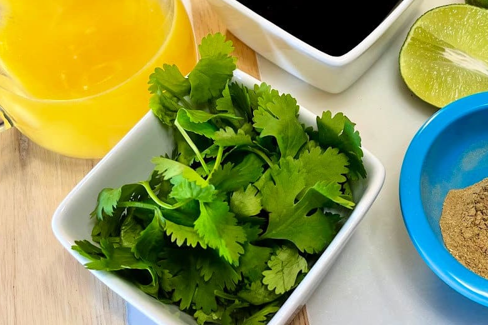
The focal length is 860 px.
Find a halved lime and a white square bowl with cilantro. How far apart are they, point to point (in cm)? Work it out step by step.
Halved lime: at (459, 54), depth ≈ 35.9 cm
White square bowl with cilantro: at (170, 315), depth ≈ 28.0 cm
Offset across the image ≈ 13.5 cm
Depth offset = 35.9 - 28.0 = 7.9 cm
Distance = √(offset across the image² + depth offset²) = √(13.5² + 7.9²) = 15.6 cm
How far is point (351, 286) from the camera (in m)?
0.33
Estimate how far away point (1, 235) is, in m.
0.33
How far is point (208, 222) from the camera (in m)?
0.27
